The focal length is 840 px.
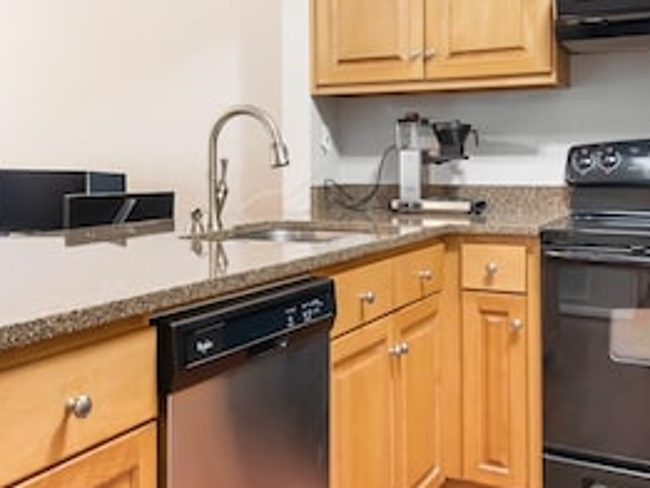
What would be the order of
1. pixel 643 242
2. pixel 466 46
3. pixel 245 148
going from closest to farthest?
pixel 643 242 < pixel 466 46 < pixel 245 148

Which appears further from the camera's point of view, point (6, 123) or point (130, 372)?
point (6, 123)

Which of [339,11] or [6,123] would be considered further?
[6,123]

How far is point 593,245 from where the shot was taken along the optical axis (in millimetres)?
2501

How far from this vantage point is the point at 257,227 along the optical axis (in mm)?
2613

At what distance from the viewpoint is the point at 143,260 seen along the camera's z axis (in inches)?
65.4

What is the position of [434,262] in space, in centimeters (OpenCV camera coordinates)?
(31, 5, 255)

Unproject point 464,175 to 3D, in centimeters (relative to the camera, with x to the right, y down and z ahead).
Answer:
(51, -27, 326)

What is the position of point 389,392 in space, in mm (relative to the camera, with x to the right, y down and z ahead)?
(153, 370, 2237)

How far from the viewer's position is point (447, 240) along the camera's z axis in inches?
105

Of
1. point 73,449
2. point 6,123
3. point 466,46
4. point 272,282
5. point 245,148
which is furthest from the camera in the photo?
point 6,123

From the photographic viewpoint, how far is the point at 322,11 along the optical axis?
10.1 ft

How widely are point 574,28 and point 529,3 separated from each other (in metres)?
0.19

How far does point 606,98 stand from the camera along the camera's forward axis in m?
3.04

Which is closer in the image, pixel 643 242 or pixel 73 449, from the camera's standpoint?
pixel 73 449

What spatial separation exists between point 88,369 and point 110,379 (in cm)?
5

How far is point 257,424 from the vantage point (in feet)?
5.13

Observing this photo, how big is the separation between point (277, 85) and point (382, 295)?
5.93 feet

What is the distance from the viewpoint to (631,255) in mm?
2463

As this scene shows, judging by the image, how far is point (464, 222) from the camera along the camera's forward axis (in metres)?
2.73

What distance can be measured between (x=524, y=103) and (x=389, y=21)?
58 cm

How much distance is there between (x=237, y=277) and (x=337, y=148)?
1947mm

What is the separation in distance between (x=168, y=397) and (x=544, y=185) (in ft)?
6.96
